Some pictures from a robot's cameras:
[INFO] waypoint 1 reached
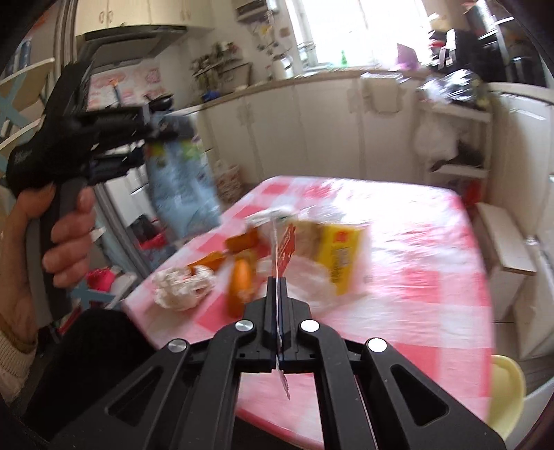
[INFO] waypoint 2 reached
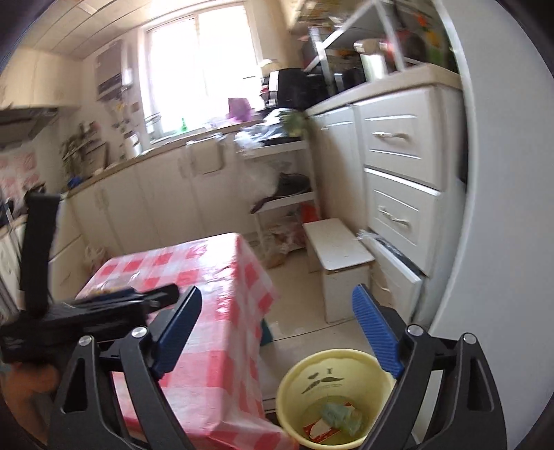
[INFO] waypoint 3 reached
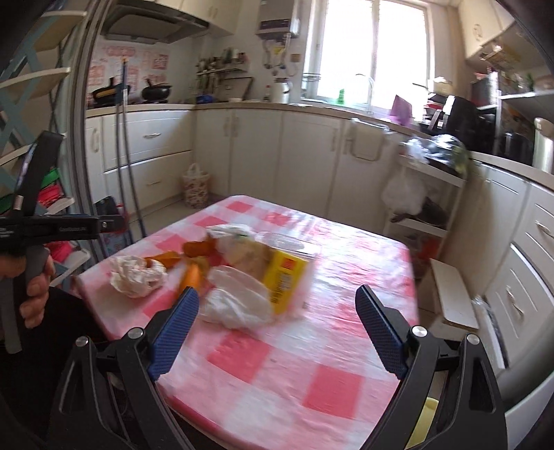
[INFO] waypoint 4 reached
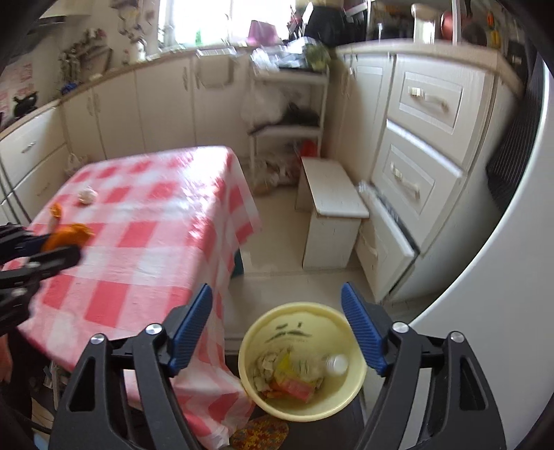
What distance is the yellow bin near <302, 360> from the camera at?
460 mm
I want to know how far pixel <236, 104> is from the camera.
999 mm
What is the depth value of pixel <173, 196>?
318 mm
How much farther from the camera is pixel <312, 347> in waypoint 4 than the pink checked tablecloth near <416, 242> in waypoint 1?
193 mm
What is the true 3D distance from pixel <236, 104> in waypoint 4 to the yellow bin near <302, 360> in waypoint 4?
1185 mm
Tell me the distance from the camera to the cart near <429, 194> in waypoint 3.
913 mm
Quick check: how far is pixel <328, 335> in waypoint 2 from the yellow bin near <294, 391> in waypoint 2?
357 mm
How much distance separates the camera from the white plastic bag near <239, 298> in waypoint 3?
252 mm
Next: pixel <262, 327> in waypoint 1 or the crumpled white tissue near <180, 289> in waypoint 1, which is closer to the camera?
Pixel <262, 327> in waypoint 1
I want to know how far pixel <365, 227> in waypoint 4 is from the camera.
630 mm
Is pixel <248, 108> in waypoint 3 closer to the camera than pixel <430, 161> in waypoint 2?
No
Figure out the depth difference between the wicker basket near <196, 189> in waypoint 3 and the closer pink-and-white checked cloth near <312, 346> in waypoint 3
1207 mm
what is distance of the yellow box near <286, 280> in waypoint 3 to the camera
270 mm
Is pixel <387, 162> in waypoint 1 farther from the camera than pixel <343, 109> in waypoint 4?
Yes
